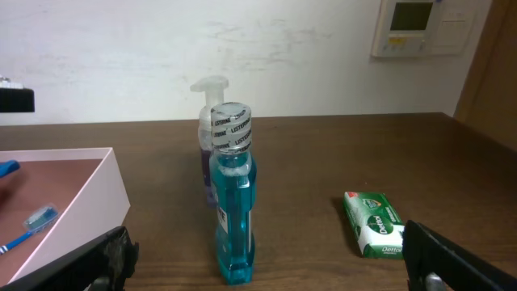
lateral correction for the toothbrush at pixel 40,221: left
fingertip distance (the green soap packet at pixel 377,225) (metres): 0.24
TCP advance needed to reach the toothbrush at pixel 40,221 (metres): 0.17
the teal mouthwash bottle at pixel 232,162 left or right of hand: left
